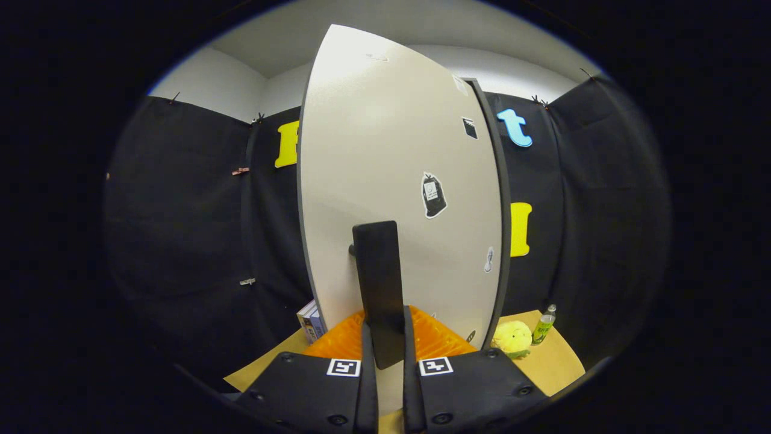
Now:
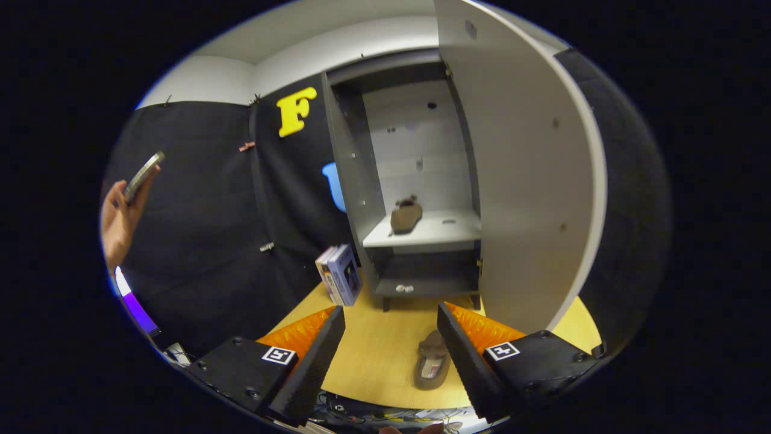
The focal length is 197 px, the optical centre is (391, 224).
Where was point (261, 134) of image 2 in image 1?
[256, 160]
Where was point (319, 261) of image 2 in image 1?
[301, 314]
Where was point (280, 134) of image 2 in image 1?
[276, 163]
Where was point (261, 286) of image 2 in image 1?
[239, 319]
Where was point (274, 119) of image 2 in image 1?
[272, 145]
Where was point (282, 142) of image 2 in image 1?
[275, 173]
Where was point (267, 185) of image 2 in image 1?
[255, 218]
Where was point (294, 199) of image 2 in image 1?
[281, 238]
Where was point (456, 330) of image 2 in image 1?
on the gripper
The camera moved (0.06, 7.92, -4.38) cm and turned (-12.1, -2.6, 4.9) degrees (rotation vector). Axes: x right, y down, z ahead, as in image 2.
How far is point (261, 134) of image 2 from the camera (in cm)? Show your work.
In image 1: (256, 160)
Lens distortion: too large to triangulate
Depth by eye ≈ 83.6 cm
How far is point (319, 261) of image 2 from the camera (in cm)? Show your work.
In image 1: (301, 314)
Lens distortion: too large to triangulate
Depth by eye ≈ 66.0 cm
